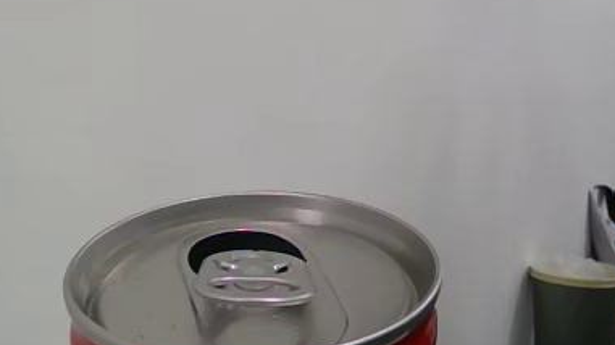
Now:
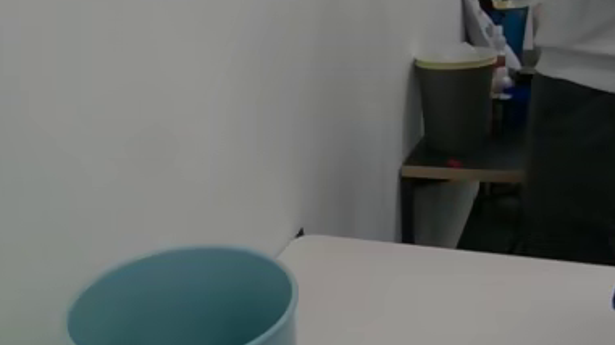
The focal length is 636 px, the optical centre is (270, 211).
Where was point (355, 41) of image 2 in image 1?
[460, 244]
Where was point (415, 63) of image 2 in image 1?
[530, 273]
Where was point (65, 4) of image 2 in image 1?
[93, 181]
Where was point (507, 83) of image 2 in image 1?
out of view
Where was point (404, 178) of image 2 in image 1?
out of view
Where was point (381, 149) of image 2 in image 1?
out of view
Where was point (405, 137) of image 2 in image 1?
out of view
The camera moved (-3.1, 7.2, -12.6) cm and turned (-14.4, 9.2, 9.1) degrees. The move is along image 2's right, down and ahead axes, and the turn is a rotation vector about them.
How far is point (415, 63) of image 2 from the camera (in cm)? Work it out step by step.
Match in image 1: (530, 273)
Lens distortion: small
Without the rotation = (530, 273) rotated by (14.4, -9.2, -9.1) degrees = (414, 81)
Disparity in y = 81 - 63 = 18 px
Pixels from centre = 81 - 211 = -130 px
Depth = (focal length * move down - pixels from centre * move ahead) / disparity = (636 * 7.2 - (-130) * (-12.6)) / 18 = (4579.2 - 1638) / 18 = 2941.2 / 18 = 163.4 cm
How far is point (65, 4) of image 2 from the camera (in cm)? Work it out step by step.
Match in image 1: (93, 181)
Lens distortion: small
Without the rotation = (93, 181) rotated by (14.4, -9.2, -9.1) degrees = (-50, 49)
Disparity in x = -50 - 65 = -115 px
Pixels from centre = -50 - 270 = -320 px
Depth = (focal length * move right - pixels from centre * move ahead) / disparity = (636 * (-3.1) - (-320) * (-12.6)) / (-115) = (-1971.6 - 4032) / (-115) = -6003.6 / (-115) = 52.2 cm
